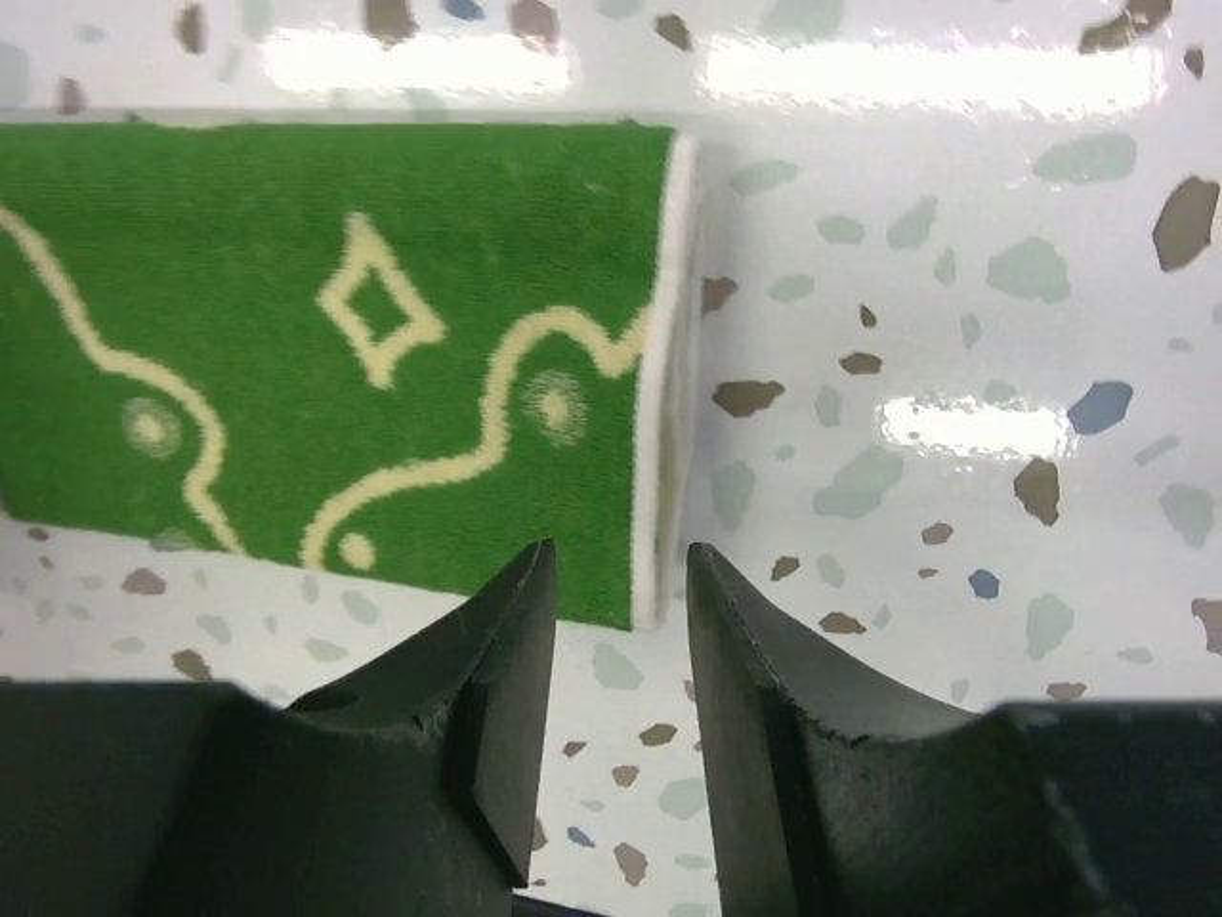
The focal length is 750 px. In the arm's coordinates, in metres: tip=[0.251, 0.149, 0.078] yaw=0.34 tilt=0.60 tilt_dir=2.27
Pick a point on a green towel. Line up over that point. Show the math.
Green towel: pixel (384, 352)
Going straight down, the gripper lands at: (660, 490)
Error right in the picture ≈ -0.082 m
Error up in the picture ≈ 0.030 m
Picture right, in the arm's axes = (cos(yaw), sin(yaw)) = (cos(0.34), sin(0.34)) = (0.943, 0.333)
Picture up, in the arm's axes = (-sin(yaw), cos(yaw)) = (-0.333, 0.943)
Move = error right · picture right + error up · picture up = -0.082 · (0.943, 0.333) + 0.030 · (-0.333, 0.943) = (-0.087, 0.001) m
Goal = tip + move = (0.251, 0.149) + (-0.087, 0.001) = (0.164, 0.150) m
Length of the move = √((-0.087)² + 0.001²) = 0.087 m
Lined up to begin with (within 0.02 m)? 0.087 ≥ 0.02, so no
